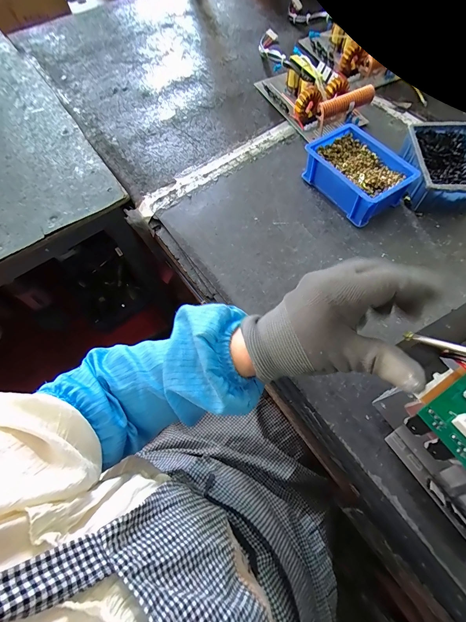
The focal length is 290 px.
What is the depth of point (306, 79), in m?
0.527
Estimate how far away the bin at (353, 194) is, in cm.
45.0
